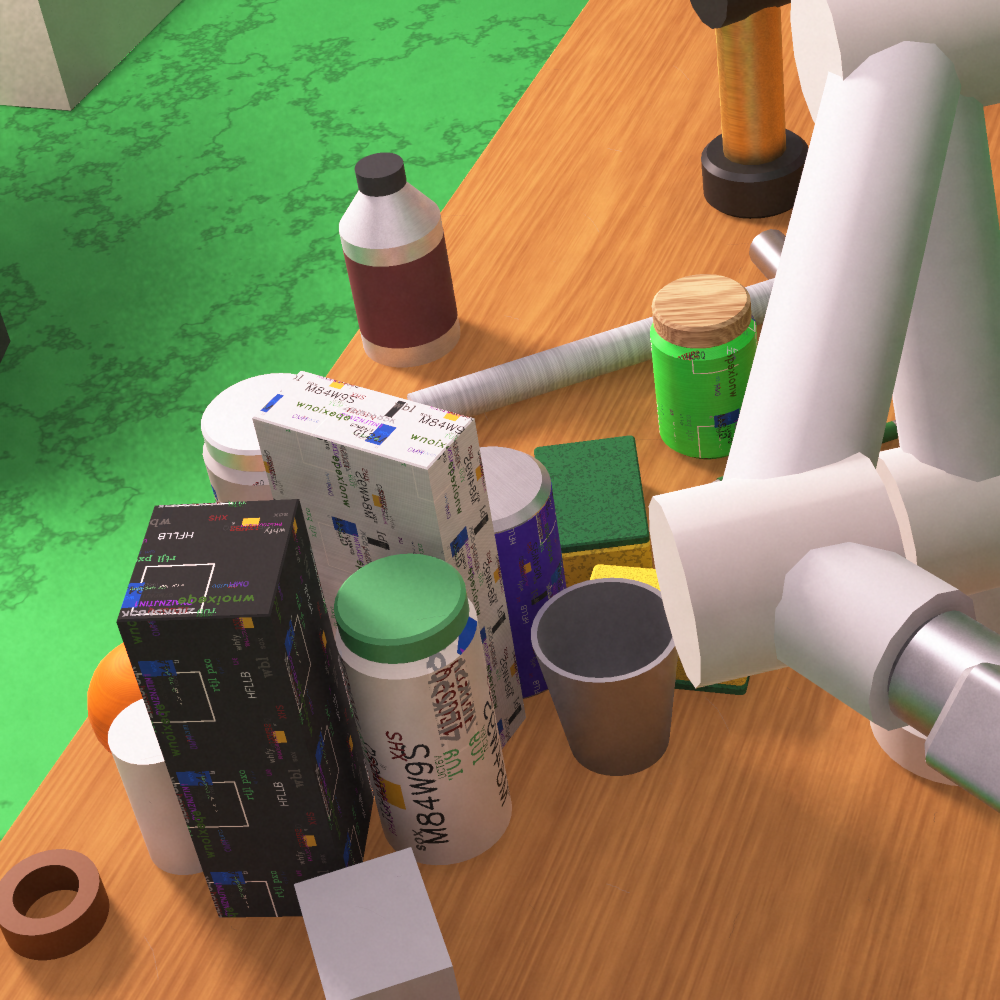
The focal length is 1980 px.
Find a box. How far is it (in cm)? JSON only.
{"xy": [247, 699], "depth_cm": 83.5}
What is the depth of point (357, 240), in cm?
120.7
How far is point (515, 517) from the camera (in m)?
0.945
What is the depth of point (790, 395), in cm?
72.8
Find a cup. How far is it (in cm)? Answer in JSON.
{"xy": [606, 646], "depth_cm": 98.7}
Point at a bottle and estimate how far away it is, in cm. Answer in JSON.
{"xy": [398, 267], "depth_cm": 121.0}
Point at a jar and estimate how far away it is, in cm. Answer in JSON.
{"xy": [423, 707], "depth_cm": 86.8}
